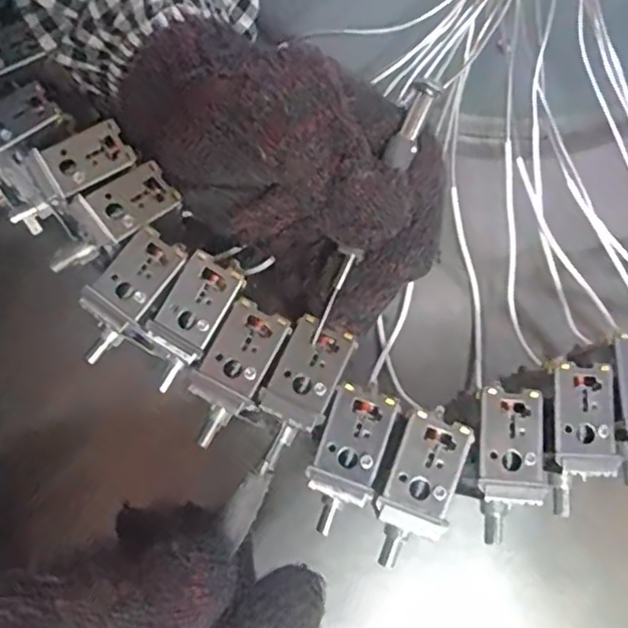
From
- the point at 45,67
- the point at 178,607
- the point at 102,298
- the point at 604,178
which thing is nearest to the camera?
the point at 178,607

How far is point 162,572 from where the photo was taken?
0.192m

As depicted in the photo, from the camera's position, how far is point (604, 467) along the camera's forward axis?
226 millimetres

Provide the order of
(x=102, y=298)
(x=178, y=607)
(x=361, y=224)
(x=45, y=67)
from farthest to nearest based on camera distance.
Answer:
(x=45, y=67) → (x=102, y=298) → (x=361, y=224) → (x=178, y=607)

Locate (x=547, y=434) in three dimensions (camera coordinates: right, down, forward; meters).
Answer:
(0.080, 0.042, 0.227)

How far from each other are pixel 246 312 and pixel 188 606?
0.324 ft

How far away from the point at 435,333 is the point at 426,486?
104 millimetres

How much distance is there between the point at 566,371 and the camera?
230mm

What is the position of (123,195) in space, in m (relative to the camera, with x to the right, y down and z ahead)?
(-0.073, -0.045, 0.252)

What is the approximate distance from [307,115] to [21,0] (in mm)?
139

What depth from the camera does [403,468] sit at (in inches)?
8.59

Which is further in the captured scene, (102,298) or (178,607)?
(102,298)

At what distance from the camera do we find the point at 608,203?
31.5 cm

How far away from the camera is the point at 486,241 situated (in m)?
0.313

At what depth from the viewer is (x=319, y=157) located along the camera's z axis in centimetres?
21.8

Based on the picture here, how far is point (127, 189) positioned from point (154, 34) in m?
0.058

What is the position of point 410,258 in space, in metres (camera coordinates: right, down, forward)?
(0.031, -0.018, 0.214)

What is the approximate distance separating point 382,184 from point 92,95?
147mm

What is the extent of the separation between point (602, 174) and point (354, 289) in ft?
0.527

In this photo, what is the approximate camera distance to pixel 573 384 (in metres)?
0.230

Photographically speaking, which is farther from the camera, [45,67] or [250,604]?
[45,67]

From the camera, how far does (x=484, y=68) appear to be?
0.331m

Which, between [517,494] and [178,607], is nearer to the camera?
[178,607]
